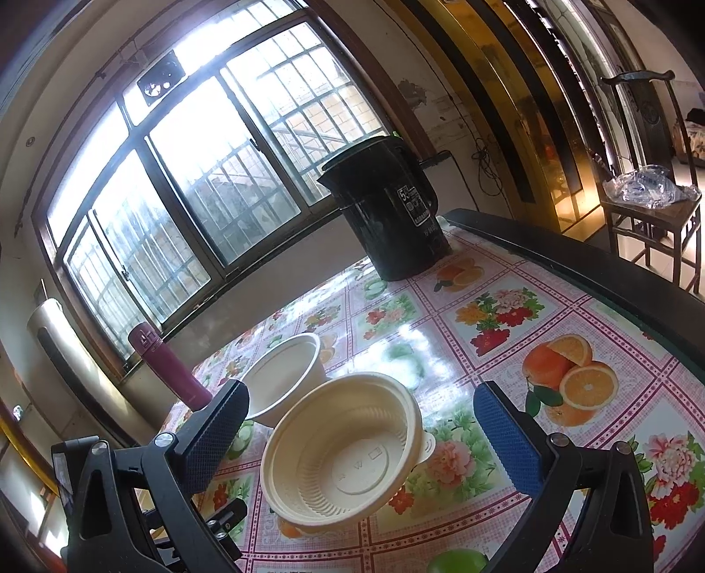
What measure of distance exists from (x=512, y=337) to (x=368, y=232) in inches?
12.18

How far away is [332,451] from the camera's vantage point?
0.772 ft

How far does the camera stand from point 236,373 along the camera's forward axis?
54.5cm

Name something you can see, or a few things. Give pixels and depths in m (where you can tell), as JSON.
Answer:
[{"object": "window", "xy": [212, 176]}, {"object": "tablecloth", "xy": [410, 340], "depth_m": 0.321}]

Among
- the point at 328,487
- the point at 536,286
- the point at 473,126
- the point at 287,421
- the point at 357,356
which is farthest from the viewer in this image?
the point at 473,126

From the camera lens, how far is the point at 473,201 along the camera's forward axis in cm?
128.4

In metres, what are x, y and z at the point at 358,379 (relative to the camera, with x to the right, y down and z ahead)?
(-0.001, 0.069, 0.240)

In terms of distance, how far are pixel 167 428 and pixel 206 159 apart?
4.710 feet

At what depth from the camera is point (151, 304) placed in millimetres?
1454

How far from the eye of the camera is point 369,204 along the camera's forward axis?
0.422 meters

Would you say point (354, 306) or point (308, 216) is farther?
point (308, 216)

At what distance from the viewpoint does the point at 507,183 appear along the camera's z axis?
1.191m

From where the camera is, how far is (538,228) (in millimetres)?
349

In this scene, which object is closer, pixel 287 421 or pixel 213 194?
pixel 287 421

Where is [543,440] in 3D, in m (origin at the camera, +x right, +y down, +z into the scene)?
(0.057, 0.043, 0.062)

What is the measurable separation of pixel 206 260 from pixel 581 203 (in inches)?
83.13

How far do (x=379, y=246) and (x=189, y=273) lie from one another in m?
1.471

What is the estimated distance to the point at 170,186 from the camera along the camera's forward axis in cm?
117.3
